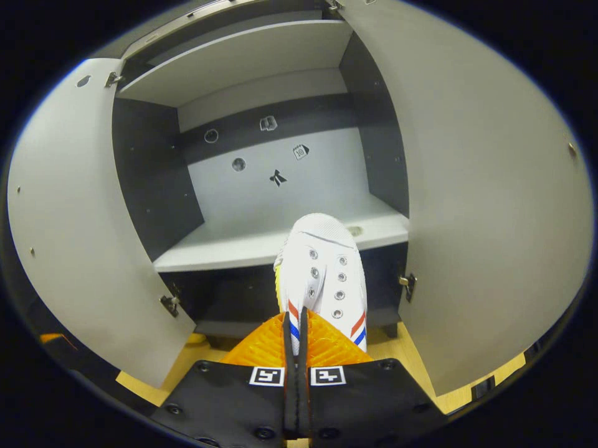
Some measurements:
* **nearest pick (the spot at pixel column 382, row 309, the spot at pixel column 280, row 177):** The spot at pixel column 382, row 309
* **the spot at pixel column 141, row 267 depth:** 25.5cm
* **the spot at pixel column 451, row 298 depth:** 15.5cm
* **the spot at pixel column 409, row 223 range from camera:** 24.9cm
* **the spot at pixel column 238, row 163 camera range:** 49.9cm
